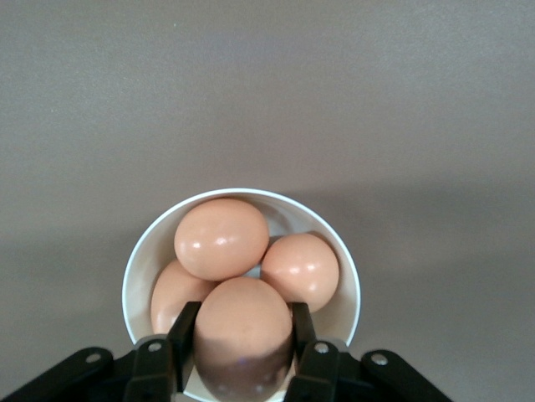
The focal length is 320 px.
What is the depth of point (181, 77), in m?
0.186
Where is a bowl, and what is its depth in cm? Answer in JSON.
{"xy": [288, 217], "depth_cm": 18.9}
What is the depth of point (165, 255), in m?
0.179
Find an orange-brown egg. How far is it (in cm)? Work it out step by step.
Location: (299, 264)
Edge pixels: (274, 243), (332, 295)
Size in the image = sqrt((332 - 274)**2 + (295 - 243)**2) = 78 px
True size ~ 4.0 cm
Depth = focal length * true size / size in the image = 320 * 4.0 / 78 = 16.4 cm
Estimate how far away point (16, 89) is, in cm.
18.6
